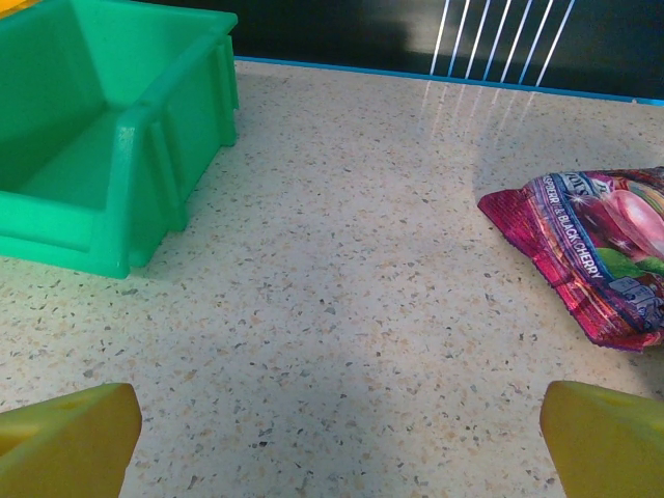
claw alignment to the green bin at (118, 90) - Left 16.3 centimeters / up 4.8 centimeters.
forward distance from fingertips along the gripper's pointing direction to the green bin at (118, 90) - 25.5 centimeters.
